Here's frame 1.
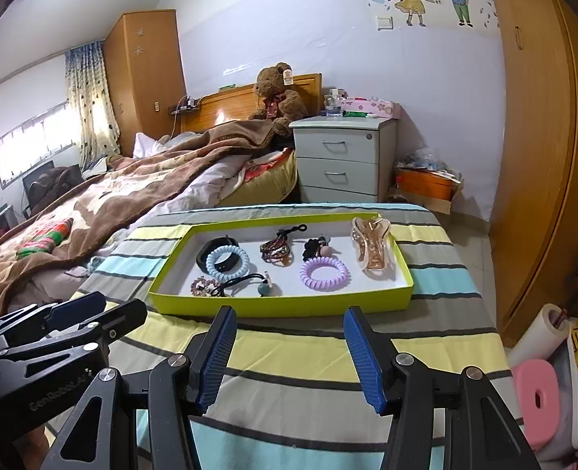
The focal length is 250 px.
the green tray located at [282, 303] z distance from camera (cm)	22.1
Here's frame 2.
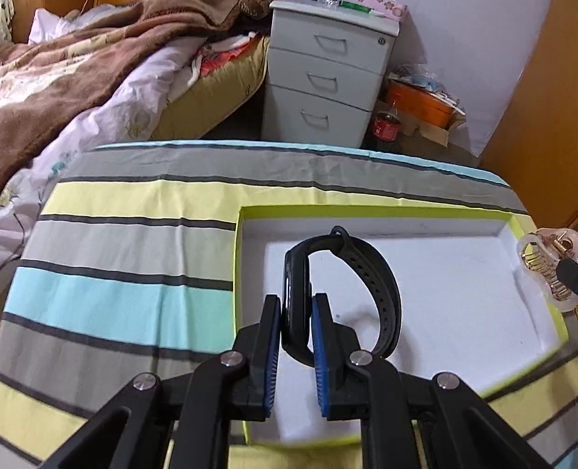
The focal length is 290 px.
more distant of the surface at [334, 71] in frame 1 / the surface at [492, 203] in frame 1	surface at [334, 71] in frame 1
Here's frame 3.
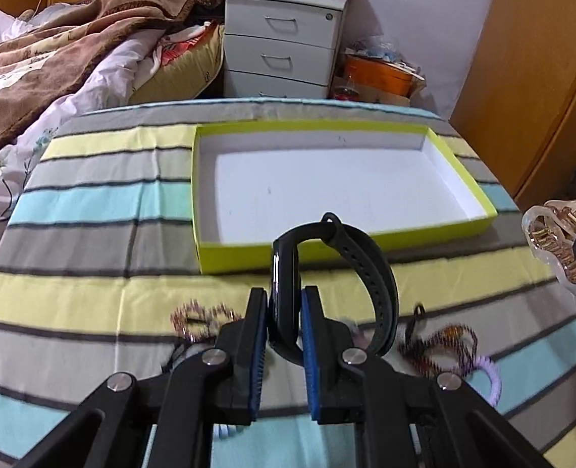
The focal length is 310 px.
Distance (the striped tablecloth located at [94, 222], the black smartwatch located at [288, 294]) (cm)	20.6
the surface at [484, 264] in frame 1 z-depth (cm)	91.5
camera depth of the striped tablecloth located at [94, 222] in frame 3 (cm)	23.3
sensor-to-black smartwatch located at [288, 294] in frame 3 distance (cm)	11.8
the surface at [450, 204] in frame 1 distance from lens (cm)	99.2
